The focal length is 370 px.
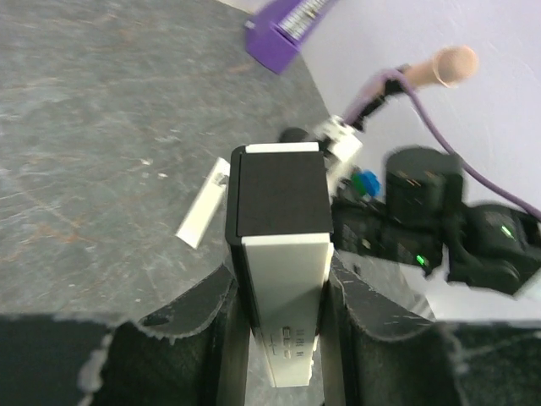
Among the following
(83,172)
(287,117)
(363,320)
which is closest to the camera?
(363,320)

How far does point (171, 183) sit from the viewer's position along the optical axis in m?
0.461

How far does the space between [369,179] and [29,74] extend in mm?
593

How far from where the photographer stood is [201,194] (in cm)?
48.7

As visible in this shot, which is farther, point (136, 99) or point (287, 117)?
point (287, 117)

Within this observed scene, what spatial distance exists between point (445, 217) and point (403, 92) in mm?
301

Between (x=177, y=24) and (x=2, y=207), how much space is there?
40.2 cm

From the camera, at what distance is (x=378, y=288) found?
69.6 centimetres

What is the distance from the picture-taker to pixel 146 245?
15.94 inches

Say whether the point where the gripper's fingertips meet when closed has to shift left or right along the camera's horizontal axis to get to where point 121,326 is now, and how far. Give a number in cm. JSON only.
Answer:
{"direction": "left", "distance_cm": 2.0}

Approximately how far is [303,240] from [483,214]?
0.316 m

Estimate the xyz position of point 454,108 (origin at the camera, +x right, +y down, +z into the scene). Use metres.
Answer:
(0.376, -0.193, 0.720)

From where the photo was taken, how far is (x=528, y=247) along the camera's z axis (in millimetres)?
303

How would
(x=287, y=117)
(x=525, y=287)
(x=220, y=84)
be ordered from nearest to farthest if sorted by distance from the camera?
(x=525, y=287) < (x=220, y=84) < (x=287, y=117)

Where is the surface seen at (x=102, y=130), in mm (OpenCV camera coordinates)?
(-191, -83, 424)

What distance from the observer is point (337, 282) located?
0.097 meters

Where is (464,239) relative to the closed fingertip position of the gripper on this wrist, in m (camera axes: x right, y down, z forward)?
(0.172, 0.014, 0.174)

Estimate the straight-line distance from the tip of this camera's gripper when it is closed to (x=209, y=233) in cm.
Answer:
33.4

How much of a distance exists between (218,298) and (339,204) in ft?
1.038

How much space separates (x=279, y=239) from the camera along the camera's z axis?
0.081m

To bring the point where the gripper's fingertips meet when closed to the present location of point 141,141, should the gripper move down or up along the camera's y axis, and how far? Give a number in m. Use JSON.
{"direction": "up", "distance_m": 0.095}

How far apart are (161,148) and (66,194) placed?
136 millimetres

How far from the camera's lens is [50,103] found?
39.4 cm

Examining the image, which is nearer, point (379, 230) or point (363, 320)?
point (363, 320)

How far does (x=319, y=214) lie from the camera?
83 millimetres

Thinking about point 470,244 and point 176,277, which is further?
point 176,277

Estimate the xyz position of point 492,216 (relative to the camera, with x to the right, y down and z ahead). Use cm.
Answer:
(20.8, 1.2, 32.8)
